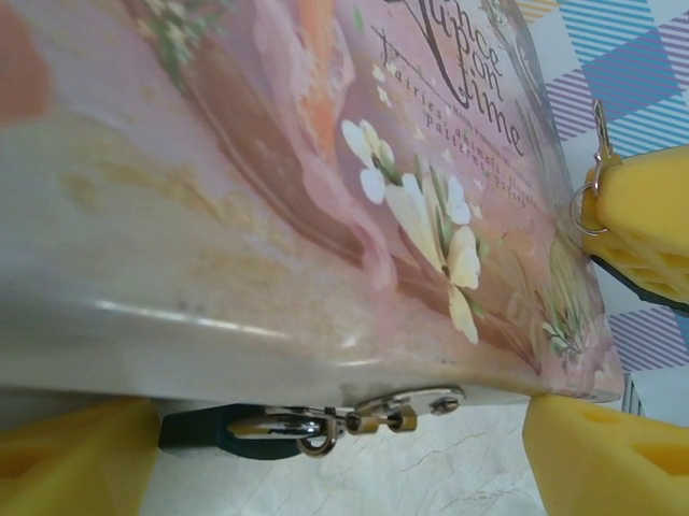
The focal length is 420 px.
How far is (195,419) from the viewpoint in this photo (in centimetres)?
9.9

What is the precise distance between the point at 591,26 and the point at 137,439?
2.319 feet

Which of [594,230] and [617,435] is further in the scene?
[594,230]

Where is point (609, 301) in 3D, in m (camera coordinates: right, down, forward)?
(0.399, 0.062, 0.615)

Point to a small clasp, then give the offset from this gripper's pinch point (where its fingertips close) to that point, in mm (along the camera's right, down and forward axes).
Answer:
[404,412], offset (10, -10, -23)

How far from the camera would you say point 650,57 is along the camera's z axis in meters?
0.536

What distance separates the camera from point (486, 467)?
22.7 cm

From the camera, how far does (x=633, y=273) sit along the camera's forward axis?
14.4cm

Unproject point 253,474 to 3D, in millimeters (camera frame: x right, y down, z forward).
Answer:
(-25, 63, 123)

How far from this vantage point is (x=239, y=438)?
94mm

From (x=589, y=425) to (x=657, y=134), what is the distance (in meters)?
0.632

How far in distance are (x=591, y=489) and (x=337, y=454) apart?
3.75 inches

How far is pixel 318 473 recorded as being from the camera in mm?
141

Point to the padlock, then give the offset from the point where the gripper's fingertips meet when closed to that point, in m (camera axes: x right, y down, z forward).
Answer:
(220, 432), offset (-0.027, 0.003, 0.000)

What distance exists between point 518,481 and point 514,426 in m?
0.032

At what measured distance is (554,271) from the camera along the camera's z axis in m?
0.112

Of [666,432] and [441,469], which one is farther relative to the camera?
[441,469]

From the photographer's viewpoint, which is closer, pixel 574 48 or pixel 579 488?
pixel 579 488

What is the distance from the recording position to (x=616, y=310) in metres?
0.612
